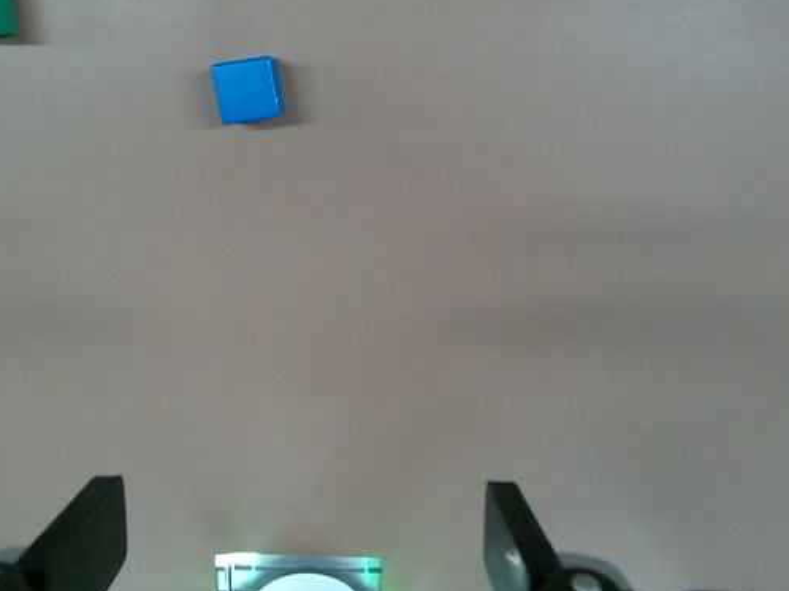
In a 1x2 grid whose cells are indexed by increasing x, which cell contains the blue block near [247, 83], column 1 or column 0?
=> column 0
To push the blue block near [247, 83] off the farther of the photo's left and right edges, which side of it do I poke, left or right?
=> left
